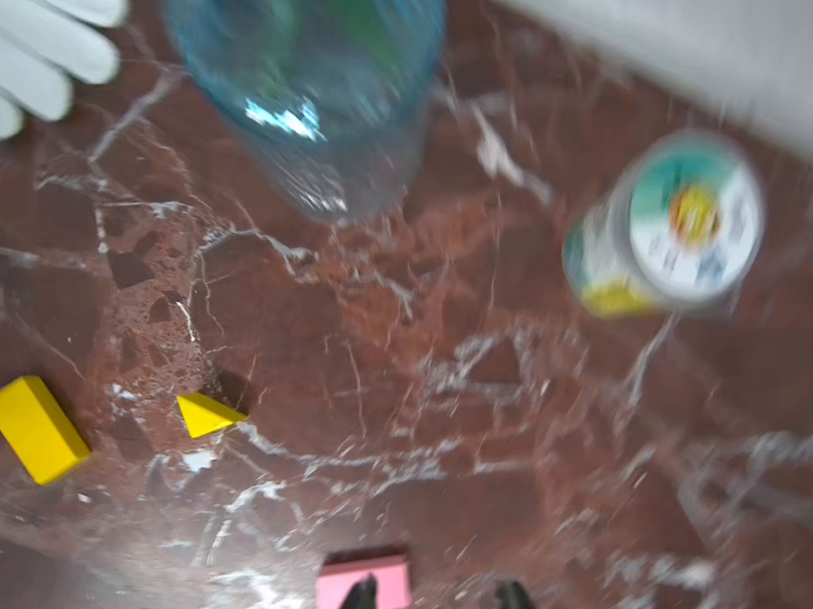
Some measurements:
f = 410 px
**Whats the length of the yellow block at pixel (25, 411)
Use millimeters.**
64

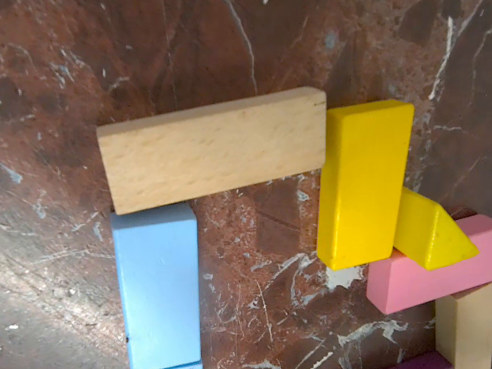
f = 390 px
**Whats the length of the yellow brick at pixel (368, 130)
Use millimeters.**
61

